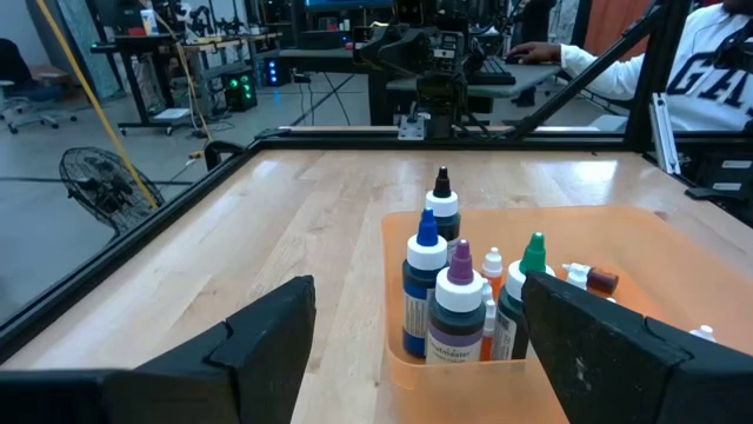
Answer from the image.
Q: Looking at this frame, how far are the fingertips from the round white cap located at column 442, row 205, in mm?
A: 212 millimeters
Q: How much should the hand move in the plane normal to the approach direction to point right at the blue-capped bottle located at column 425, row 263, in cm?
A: 2.0 centimeters to the right and 6.0 centimeters down
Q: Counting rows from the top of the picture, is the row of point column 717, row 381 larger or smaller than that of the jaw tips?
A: larger
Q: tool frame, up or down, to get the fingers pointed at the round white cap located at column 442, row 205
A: down
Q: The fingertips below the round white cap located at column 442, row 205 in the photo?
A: yes
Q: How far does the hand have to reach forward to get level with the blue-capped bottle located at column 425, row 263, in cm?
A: 13.1 centimeters
